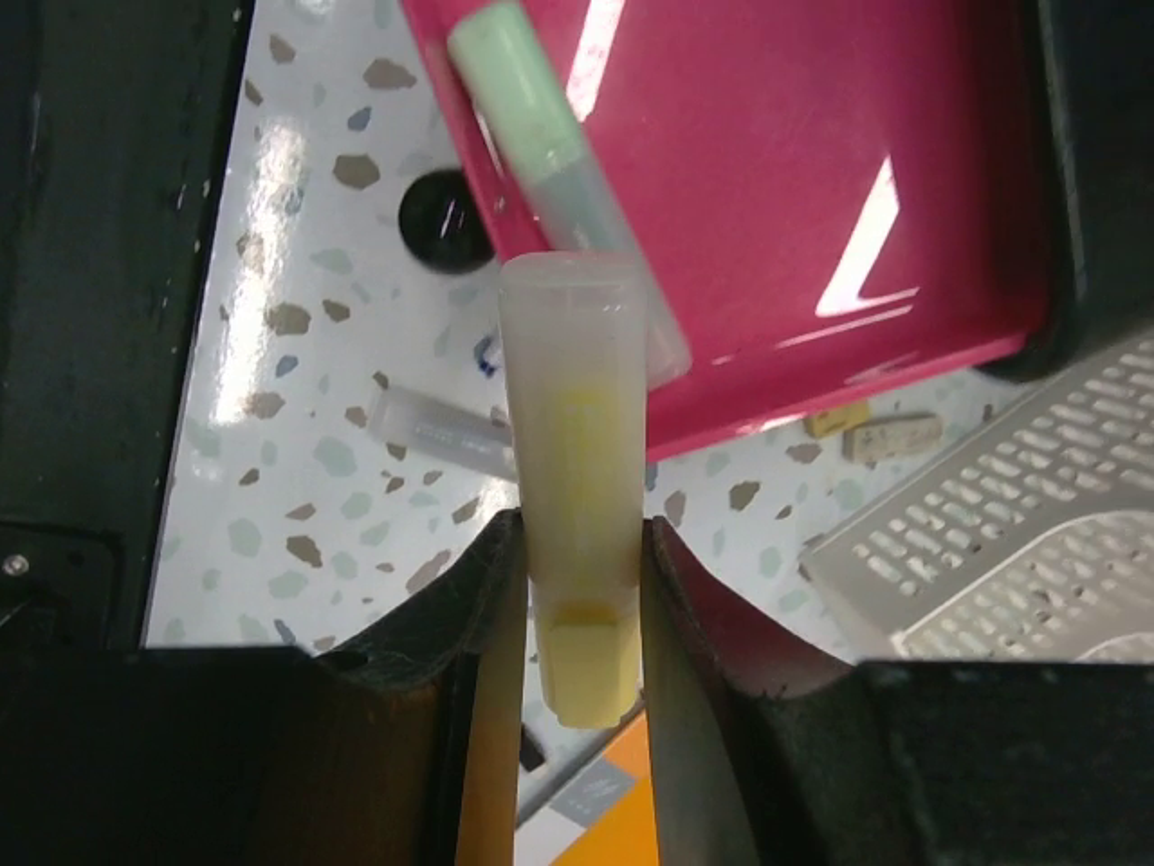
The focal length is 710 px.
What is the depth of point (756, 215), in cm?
21.9
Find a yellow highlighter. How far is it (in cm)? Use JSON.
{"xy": [570, 305], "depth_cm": 10.7}
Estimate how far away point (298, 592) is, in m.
0.35
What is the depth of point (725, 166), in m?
0.21
